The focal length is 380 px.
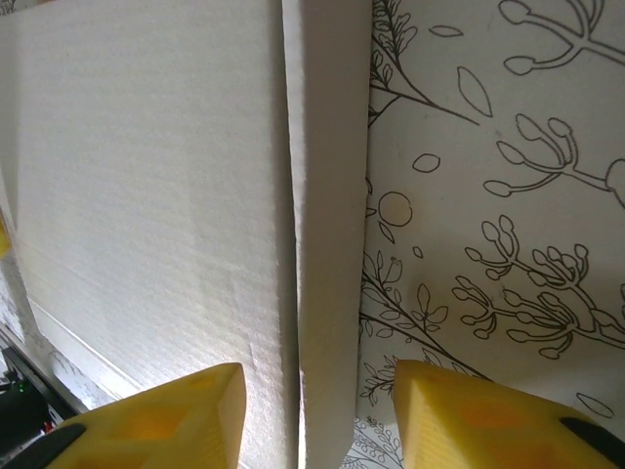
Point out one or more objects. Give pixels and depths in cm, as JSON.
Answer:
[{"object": "narrow side wall", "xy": [332, 244], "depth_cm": 8.6}]

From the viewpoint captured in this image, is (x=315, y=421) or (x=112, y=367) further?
(x=112, y=367)

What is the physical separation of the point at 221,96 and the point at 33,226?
14.9 centimetres

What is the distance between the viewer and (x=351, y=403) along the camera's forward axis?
0.386 feet

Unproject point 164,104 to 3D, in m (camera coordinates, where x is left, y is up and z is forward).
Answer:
(0.036, 0.031, 0.091)

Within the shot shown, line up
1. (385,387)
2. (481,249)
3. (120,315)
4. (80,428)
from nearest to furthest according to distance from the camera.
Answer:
(80,428)
(481,249)
(385,387)
(120,315)

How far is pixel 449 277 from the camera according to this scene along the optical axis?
0.296 ft

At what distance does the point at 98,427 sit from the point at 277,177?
5.4 cm

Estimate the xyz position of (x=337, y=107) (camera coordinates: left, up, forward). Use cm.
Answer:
(-0.4, 2.5, 7.7)

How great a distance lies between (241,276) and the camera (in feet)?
0.29

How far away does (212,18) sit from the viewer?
0.08 metres

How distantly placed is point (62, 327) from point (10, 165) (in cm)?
8.0

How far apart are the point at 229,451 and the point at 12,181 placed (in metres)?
0.17

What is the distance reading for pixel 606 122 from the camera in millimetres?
64

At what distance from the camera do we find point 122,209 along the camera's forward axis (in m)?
0.12

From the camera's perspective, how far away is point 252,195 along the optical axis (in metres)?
0.08

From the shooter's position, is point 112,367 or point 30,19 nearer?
point 30,19

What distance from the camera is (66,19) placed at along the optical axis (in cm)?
11.2
